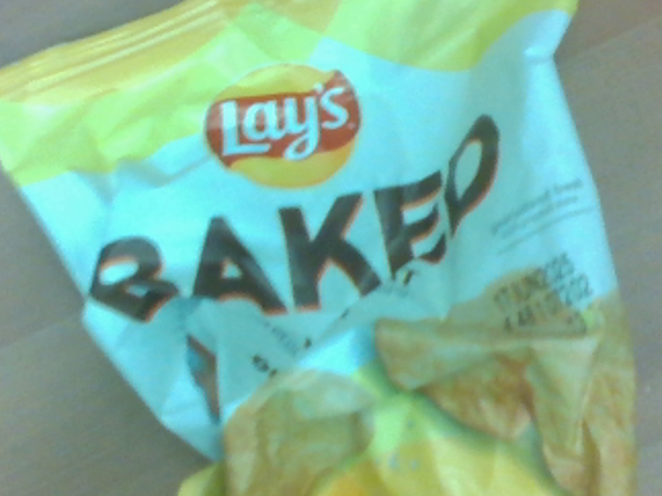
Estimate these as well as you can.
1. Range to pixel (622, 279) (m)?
Around 0.28 metres.
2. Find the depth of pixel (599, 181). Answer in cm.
Depth: 27 centimetres.
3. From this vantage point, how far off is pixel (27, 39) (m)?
Estimated at 0.25 metres.
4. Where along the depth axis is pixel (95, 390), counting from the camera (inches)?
That's 11 inches.
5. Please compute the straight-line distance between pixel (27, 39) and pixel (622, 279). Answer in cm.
I'd say 14 centimetres.
